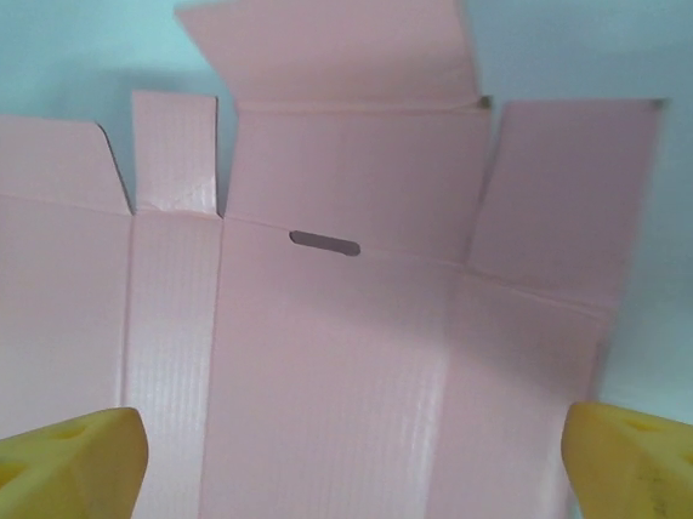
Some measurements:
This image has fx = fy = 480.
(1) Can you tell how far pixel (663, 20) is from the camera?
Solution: 128 mm.
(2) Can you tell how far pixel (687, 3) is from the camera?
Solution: 125 mm.
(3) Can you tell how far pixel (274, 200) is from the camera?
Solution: 187 mm.
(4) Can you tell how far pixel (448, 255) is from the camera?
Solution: 155 mm.
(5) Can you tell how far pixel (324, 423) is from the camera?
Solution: 174 mm.
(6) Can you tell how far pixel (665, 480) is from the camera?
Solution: 67 mm.
